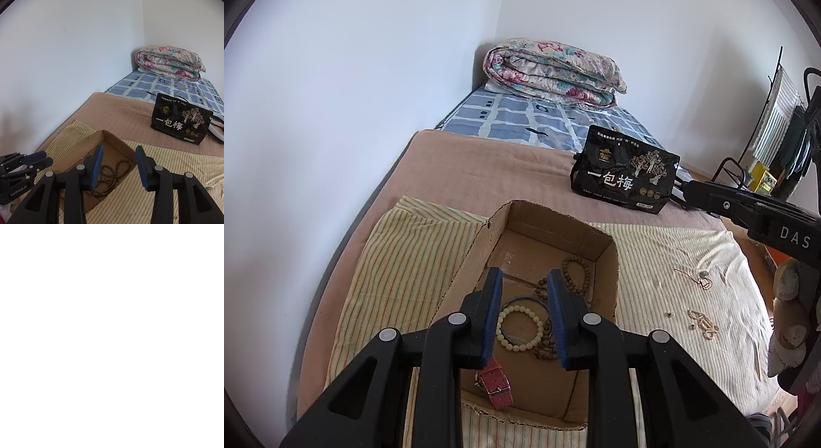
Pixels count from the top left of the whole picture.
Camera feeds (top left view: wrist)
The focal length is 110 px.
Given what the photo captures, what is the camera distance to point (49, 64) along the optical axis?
36.0 cm

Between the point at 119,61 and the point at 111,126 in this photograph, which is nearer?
the point at 111,126

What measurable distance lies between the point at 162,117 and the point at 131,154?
18.8 cm

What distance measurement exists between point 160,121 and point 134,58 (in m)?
0.967

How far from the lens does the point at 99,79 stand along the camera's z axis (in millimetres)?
692

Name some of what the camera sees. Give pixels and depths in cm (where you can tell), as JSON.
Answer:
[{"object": "snack bag", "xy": [180, 125], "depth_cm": 33.8}, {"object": "brown bead necklace", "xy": [111, 173]}, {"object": "folded floral quilt", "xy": [168, 61], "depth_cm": 86.0}]

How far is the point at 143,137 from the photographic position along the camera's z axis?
387mm

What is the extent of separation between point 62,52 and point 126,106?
16.68 inches

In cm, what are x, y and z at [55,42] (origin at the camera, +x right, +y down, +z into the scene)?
(-24.9, -30.8, 33.8)

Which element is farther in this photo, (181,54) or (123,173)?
(181,54)

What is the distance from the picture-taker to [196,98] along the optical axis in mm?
608

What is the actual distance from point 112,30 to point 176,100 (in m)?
0.678

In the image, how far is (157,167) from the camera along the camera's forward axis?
0.243 ft

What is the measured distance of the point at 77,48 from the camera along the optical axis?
0.457 m

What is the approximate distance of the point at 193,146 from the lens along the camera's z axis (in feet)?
1.031

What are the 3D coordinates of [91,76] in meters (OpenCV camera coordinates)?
(-0.128, -0.217, 0.608)

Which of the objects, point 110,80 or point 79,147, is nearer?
point 79,147

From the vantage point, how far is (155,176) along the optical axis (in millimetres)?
68
